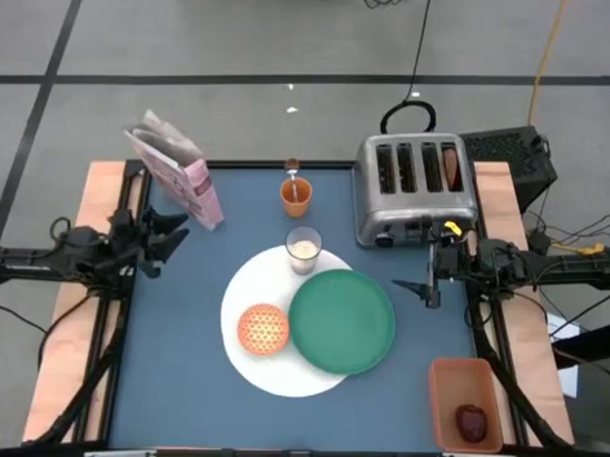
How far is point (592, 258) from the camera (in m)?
0.843
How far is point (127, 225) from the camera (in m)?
0.771
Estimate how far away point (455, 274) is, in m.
0.810
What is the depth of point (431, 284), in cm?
87.8
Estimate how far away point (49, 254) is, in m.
0.841
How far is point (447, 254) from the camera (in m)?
0.815
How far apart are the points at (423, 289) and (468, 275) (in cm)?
9.9
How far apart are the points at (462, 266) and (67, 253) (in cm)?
76.8
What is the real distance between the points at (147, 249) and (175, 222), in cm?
9.6
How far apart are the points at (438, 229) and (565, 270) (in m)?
0.263
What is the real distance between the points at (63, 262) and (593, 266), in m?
1.076
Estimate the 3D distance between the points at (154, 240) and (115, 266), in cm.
11.0
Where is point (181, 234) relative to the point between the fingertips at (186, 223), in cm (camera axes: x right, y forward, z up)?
-0.4, -2.5, -2.0
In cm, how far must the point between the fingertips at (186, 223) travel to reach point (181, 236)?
3.4
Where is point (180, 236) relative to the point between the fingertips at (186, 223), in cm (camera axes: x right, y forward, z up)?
-0.7, -2.4, -2.5
